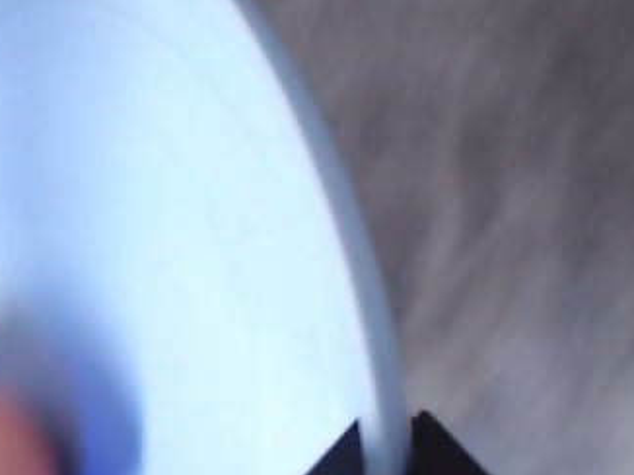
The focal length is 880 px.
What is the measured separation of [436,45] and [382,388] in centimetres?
10.5

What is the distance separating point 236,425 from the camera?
0.150 m

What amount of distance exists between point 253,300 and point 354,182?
0.225 feet

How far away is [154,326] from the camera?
6.39 inches

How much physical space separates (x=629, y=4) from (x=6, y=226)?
0.429 ft

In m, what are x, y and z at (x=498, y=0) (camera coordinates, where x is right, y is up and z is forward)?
(0.036, 0.047, 0.173)

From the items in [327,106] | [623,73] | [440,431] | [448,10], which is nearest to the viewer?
[440,431]

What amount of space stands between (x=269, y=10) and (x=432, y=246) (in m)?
0.075

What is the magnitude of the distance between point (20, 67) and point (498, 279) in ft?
0.336

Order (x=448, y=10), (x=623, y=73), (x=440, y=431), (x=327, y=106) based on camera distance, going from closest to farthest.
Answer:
(x=440, y=431) → (x=623, y=73) → (x=448, y=10) → (x=327, y=106)

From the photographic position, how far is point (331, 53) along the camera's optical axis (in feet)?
0.677

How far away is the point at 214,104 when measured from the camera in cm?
14.0

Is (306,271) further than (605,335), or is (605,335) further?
(605,335)

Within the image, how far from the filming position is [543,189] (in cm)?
17.0

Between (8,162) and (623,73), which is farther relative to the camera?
(8,162)

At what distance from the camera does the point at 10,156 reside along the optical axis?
18.3cm

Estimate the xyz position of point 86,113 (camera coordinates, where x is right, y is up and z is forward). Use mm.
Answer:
(-42, 23, 164)

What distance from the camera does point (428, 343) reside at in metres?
0.194

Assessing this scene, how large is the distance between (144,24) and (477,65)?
0.225 feet

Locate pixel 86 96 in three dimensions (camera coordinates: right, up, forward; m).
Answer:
(-0.041, 0.026, 0.163)

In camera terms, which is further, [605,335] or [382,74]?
[382,74]

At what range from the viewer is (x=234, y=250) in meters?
0.144

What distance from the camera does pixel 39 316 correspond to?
18.6 centimetres
